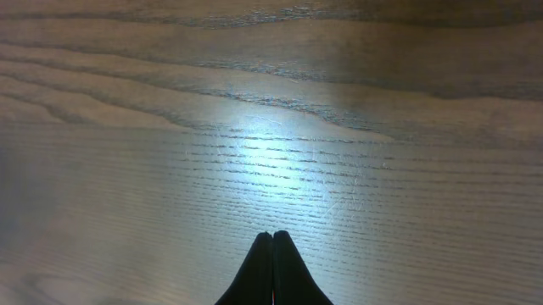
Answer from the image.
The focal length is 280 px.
When the surface at (128, 255) and the surface at (442, 54) are compared by distance to the camera, the closer is the surface at (442, 54).
From the lens, the surface at (436, 268) is about 14.8 centimetres away.
The straight-line distance between the surface at (436, 268) and the surface at (282, 237) is 11.4 centimetres.
Weighing the surface at (119, 224) against the surface at (361, 109) for camera distance, the nearer is the surface at (361, 109).
The surface at (282, 237) has a depth from the camera of 8.5 centimetres.
The camera sees the surface at (181, 72) at a depth of 13.8 centimetres.
The distance separating the surface at (119, 224) and the surface at (442, 54) is roughly 23.7 centimetres.
